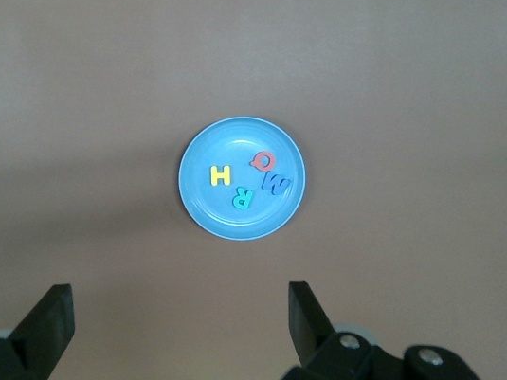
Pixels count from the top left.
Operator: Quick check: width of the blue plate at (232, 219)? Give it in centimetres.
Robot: Approx. 19.8 centimetres
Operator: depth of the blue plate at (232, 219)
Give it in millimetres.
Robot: Approx. 597 millimetres
